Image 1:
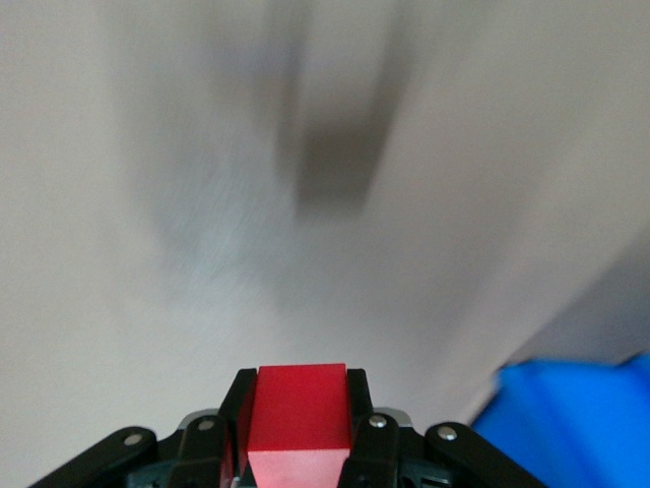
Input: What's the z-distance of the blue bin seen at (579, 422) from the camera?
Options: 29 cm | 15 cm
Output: 29 cm
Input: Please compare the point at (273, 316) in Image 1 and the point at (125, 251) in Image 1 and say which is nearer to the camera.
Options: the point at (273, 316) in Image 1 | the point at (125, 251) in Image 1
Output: the point at (125, 251) in Image 1
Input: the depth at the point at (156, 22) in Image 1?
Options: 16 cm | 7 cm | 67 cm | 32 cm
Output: 16 cm
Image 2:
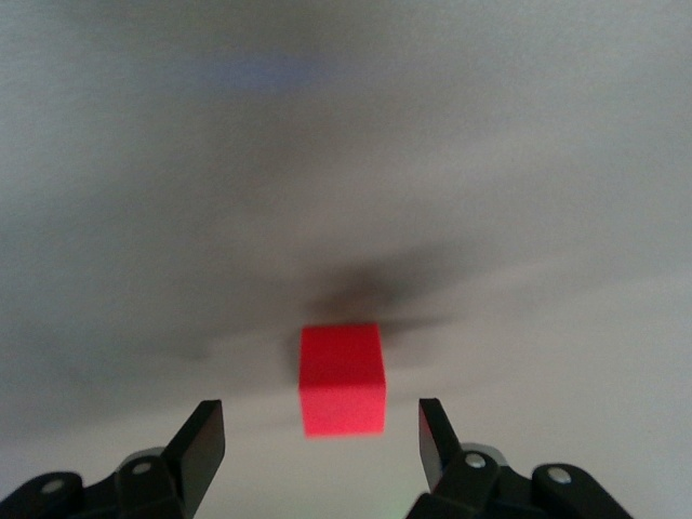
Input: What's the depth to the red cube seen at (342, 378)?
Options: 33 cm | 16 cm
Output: 16 cm
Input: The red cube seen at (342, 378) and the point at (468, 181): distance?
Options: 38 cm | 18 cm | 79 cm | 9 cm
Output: 9 cm
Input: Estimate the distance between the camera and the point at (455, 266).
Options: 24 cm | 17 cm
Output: 17 cm
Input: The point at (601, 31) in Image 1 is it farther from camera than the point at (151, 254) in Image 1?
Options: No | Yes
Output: No
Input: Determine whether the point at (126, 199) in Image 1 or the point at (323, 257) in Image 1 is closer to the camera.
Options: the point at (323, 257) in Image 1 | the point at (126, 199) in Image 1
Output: the point at (126, 199) in Image 1
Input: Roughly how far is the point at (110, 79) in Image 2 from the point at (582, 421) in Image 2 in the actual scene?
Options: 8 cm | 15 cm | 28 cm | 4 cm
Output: 28 cm
